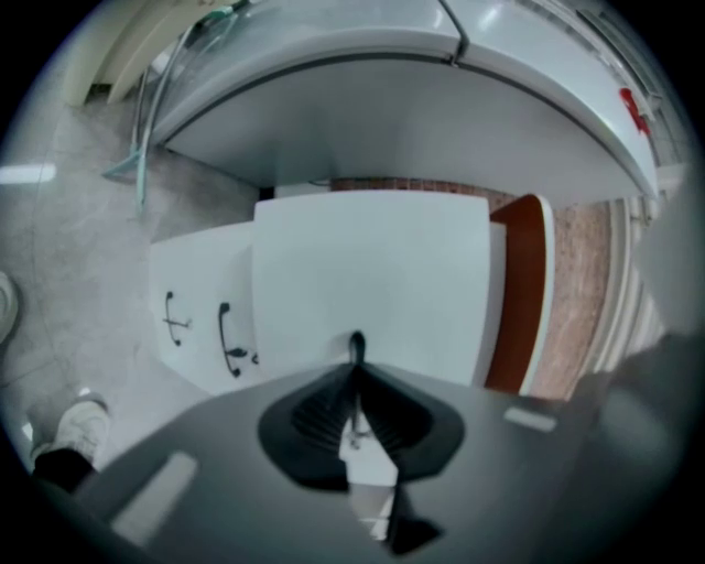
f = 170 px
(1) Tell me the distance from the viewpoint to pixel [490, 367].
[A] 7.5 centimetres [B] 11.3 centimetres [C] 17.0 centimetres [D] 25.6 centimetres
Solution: C
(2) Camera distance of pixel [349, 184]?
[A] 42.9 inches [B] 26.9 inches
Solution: B
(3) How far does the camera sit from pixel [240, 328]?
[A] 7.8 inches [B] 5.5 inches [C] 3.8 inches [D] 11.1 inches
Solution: A
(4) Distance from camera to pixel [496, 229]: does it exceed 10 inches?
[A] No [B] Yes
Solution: A
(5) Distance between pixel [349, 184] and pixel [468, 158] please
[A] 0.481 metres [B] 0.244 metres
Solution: A
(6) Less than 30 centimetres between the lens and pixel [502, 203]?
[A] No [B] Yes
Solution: A
